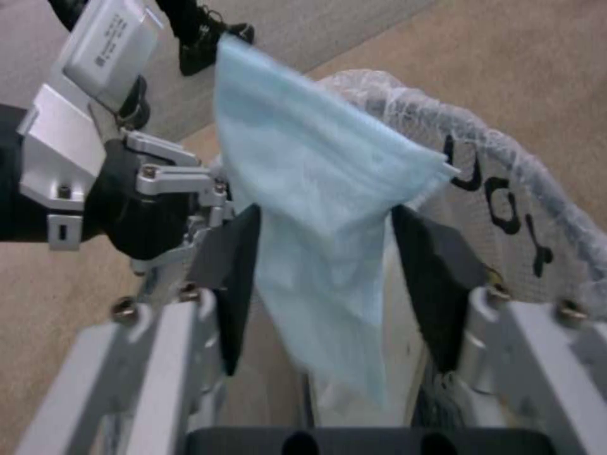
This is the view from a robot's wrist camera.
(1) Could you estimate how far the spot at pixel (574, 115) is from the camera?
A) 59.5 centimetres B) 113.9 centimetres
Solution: A) 59.5 centimetres
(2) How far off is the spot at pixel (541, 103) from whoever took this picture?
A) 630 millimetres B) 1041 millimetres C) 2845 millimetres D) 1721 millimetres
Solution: A) 630 millimetres
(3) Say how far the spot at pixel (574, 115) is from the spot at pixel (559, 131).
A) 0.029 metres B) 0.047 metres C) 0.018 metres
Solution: B) 0.047 metres
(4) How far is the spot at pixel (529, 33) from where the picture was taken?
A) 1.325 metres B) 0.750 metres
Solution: B) 0.750 metres
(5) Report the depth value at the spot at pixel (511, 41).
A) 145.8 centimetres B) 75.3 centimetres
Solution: B) 75.3 centimetres
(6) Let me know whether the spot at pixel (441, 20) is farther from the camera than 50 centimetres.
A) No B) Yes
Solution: B) Yes
